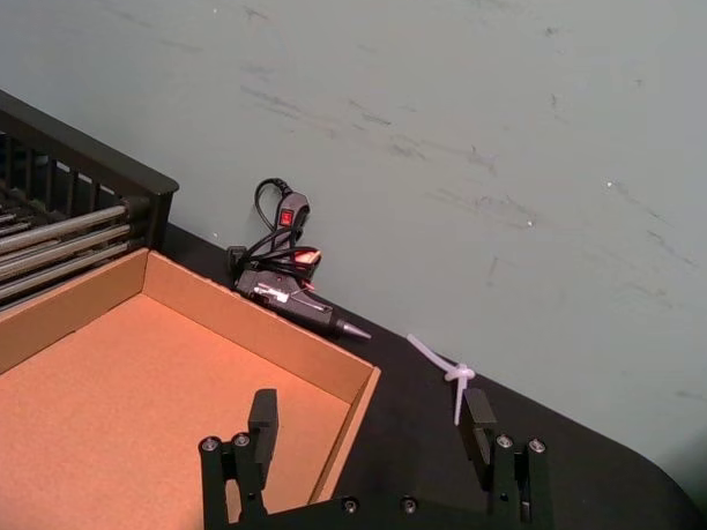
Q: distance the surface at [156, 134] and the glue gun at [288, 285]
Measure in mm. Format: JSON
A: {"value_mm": 208}
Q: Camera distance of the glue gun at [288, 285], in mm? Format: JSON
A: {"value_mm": 387}
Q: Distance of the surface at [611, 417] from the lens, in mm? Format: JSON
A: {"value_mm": 402}
